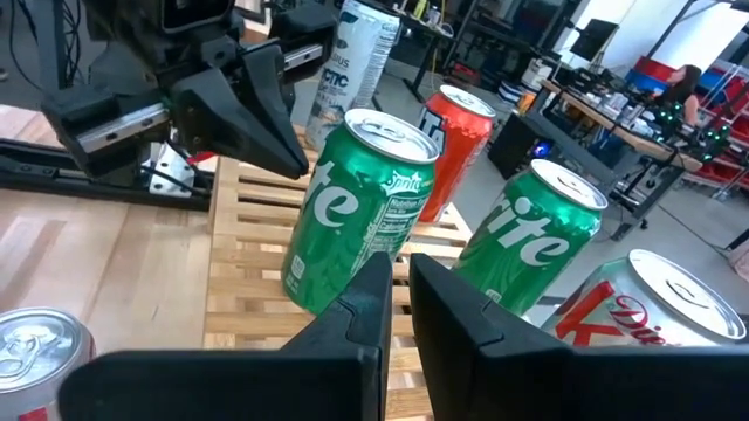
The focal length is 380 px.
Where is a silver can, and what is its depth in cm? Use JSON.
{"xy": [640, 303], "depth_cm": 16.9}
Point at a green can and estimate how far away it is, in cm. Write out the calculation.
Position in the image: (542, 222)
Edge pixels: (495, 207), (569, 262)
Span in the image = sqrt((569 - 495)**2 + (262 - 207)**2) = 92 px
Actual span ~ 5.7 cm
Depth = focal length * actual span / span in the image = 380 * 5.7 / 92 = 23.5 cm
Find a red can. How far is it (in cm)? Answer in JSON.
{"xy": [457, 121], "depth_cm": 31.2}
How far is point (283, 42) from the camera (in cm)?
25.9
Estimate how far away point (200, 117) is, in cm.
22.1
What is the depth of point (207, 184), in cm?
53.9
